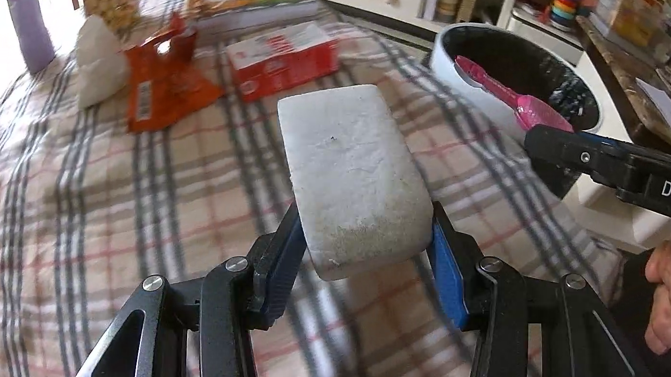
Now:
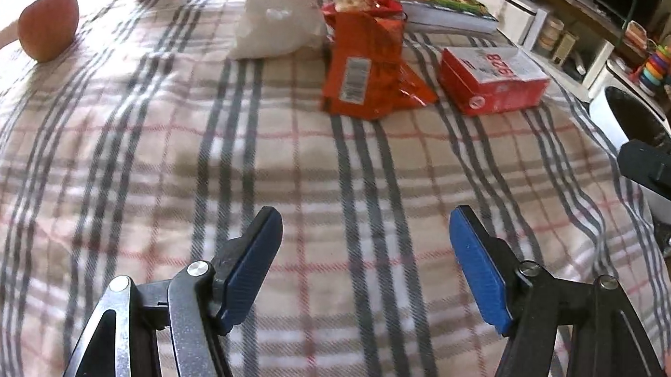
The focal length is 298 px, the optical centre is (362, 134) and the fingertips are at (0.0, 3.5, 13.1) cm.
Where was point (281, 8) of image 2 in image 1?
[93, 61]
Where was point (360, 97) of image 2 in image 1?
[148, 113]
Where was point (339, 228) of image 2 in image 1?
[131, 220]
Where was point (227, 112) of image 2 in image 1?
[74, 151]
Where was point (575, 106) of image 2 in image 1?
[398, 58]
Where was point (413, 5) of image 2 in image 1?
[224, 15]
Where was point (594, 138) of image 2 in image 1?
[418, 84]
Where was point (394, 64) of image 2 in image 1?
[167, 78]
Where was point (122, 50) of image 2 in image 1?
[20, 123]
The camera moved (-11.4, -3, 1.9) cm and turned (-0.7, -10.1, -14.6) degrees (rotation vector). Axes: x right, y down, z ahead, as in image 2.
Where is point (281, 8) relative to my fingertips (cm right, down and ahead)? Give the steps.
Same point in image 1: (93, 61)
Lens distortion: too large to triangulate
Estimated depth ≈ 18.4 cm
Right of the camera ≈ -5.5 cm
Down from the camera ≈ -8.5 cm
Offset = (right, down, depth) - fingertips = (-5.5, -8.5, 18.4) - (0.0, 3.5, 13.1) = (-5.5, -12.0, 5.3) cm
Between the fingers? no
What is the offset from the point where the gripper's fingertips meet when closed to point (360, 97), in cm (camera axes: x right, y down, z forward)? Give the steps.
Same point in image 1: (148, 113)
Lens distortion: too large to triangulate
Estimated depth ≈ 18.4 cm
Right of the camera = (x - centre x) · depth / focal length = (360 - 362) · 18.4 / 298 = -0.1 cm
Down from the camera = (y - centre y) · depth / focal length = (97 - 134) · 18.4 / 298 = -2.3 cm
Offset = (right, down, depth) - fingertips = (-0.1, -2.3, 18.4) - (0.0, 3.5, 13.1) = (-0.1, -5.8, 5.3) cm
Between the fingers? no
